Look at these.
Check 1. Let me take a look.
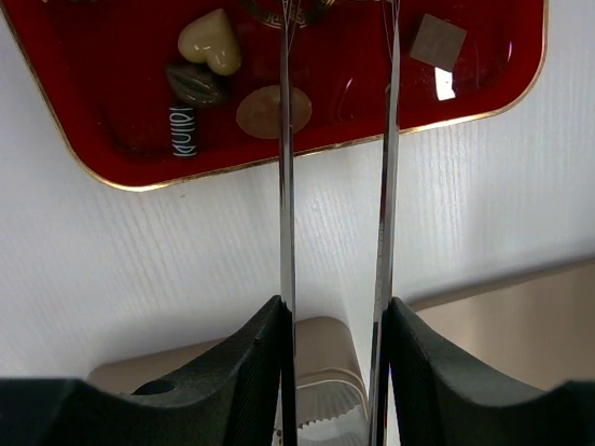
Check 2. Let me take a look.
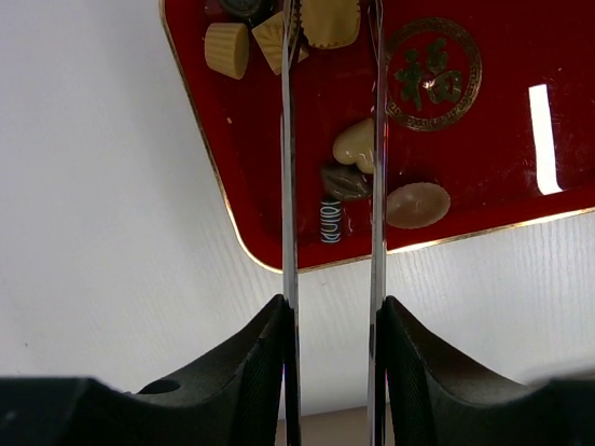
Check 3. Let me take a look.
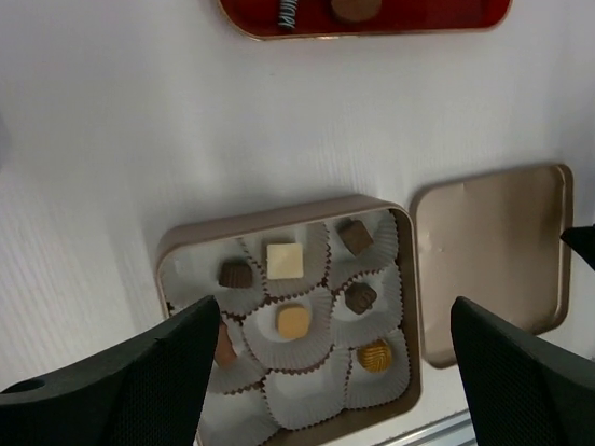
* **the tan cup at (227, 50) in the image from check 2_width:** 0.8 inches
